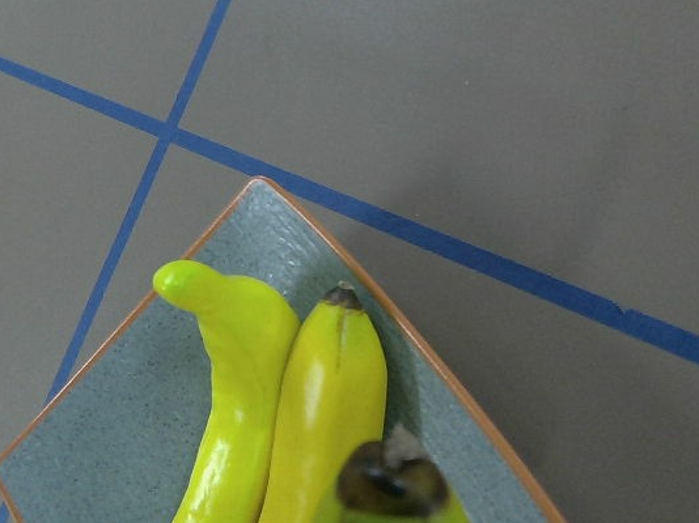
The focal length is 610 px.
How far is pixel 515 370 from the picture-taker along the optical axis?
26.4cm

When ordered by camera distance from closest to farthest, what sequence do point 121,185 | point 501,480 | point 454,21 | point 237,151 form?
point 501,480 < point 454,21 < point 237,151 < point 121,185

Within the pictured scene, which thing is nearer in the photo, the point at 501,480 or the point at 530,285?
the point at 501,480

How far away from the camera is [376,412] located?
0.715 feet

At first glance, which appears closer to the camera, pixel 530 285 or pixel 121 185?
pixel 530 285

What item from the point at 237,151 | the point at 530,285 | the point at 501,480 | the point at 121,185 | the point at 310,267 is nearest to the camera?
the point at 501,480

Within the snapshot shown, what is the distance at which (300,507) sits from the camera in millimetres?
212

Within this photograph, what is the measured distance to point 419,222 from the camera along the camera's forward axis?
11.52 inches

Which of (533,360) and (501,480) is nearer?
(501,480)

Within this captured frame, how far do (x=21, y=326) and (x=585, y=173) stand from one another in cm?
35.9

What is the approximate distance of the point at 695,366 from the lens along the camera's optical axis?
0.778 ft

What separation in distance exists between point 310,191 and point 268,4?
12.1 cm

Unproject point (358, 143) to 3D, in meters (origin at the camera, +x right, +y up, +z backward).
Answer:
(0.004, 0.061, -0.313)

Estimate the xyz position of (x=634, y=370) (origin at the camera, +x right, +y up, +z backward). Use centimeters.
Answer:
(11.3, -4.3, -24.6)

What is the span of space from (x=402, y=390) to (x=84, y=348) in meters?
0.235

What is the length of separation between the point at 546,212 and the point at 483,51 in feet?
0.279

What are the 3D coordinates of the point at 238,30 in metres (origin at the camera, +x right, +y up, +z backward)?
(-0.066, 0.138, -0.358)

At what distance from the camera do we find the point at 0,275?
0.419m

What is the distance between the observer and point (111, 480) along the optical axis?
28.5 centimetres

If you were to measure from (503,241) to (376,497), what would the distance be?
154 millimetres

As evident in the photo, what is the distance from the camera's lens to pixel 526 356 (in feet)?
0.865

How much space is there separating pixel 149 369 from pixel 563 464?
7.32 inches

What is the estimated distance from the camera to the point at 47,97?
16.73 inches
